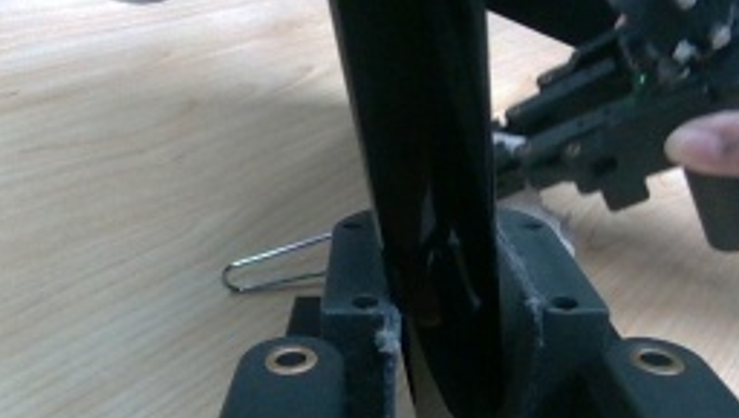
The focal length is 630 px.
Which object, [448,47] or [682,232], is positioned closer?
[448,47]

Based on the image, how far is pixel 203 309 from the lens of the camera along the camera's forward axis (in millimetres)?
242

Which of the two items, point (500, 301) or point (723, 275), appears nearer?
point (500, 301)

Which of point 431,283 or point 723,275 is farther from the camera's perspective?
point 723,275

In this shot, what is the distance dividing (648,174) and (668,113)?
2.7 centimetres

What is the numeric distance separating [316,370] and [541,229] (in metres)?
0.04

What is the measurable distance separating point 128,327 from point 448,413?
17.4 cm

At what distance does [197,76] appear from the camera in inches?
15.55

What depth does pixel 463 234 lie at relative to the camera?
0.08 m

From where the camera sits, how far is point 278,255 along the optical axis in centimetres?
27.3

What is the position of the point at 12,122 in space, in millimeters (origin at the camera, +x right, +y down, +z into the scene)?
(-183, -44, 326)

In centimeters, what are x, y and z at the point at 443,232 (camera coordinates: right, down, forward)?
(0.9, 0.3, 7.6)

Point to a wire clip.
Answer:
(272,269)

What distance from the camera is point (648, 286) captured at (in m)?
0.29

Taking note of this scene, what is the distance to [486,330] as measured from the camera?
0.270 feet

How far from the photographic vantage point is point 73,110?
0.34 m

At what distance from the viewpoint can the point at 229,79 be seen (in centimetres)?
39.9

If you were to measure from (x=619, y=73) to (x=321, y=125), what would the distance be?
169mm
